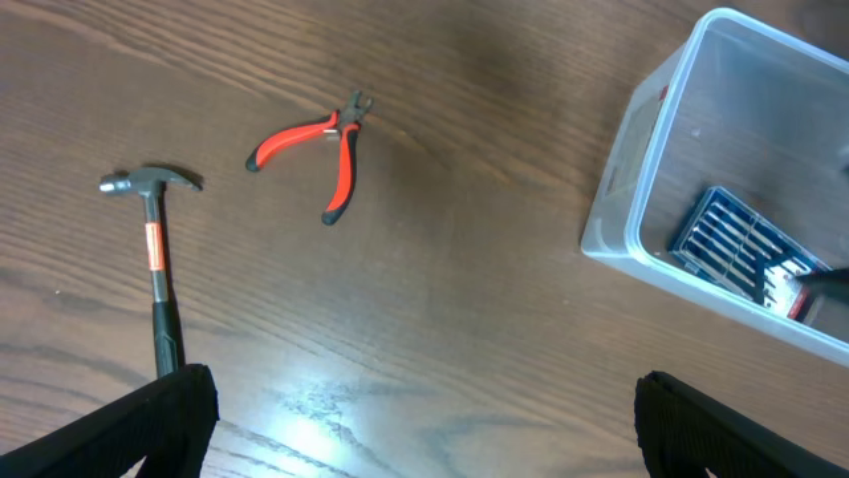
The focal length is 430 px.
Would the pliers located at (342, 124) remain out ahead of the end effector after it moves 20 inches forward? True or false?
False.
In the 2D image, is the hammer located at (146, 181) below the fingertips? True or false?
False.
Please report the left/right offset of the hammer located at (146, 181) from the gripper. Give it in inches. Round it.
Left: 8 inches.
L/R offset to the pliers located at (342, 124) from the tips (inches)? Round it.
Left: 3 inches.
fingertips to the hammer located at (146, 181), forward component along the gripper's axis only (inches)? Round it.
~9 inches.
